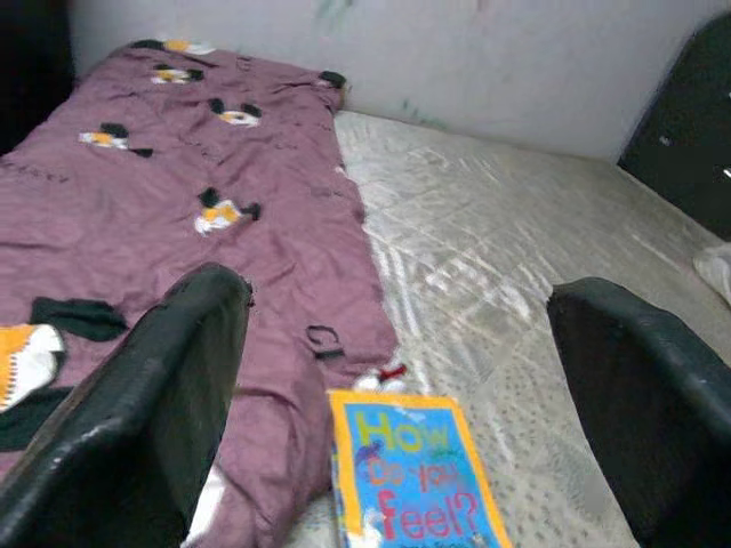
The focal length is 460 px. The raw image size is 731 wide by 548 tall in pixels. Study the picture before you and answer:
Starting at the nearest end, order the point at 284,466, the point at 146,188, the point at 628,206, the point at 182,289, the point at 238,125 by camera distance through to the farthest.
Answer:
the point at 182,289 → the point at 284,466 → the point at 146,188 → the point at 238,125 → the point at 628,206

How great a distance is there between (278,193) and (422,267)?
29.4 cm

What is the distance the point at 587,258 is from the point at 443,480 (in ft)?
2.342

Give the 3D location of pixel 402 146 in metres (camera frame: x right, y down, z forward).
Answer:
(0.103, -0.350, 1.304)

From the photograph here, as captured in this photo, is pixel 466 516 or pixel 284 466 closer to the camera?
pixel 284 466

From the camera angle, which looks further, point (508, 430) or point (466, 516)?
point (508, 430)

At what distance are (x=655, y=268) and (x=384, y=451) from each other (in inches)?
34.81

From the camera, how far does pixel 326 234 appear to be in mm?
765

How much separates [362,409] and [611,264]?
2.506ft

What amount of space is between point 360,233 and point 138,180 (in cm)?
38.2

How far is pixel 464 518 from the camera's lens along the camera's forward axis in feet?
1.430

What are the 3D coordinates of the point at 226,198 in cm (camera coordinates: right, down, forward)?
(-23.7, -12.7, 79.8)

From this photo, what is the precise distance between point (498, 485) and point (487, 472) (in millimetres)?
17

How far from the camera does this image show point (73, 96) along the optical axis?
3.249ft

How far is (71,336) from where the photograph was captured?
0.485m

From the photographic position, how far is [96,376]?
0.061 metres

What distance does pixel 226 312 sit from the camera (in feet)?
0.279

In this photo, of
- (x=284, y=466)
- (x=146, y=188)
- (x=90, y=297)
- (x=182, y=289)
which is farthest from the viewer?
(x=146, y=188)

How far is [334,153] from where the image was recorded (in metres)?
1.077

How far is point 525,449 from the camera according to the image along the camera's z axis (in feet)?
1.757

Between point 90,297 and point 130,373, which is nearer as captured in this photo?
point 130,373

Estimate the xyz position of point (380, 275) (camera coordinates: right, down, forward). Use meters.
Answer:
(0.025, 0.006, 0.754)

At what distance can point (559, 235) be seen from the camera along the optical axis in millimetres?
1066
